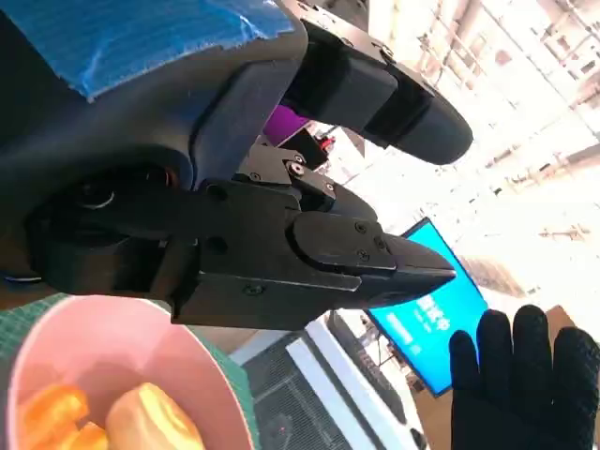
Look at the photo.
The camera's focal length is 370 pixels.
[INFO] pixel of the bowl: <113, 323>
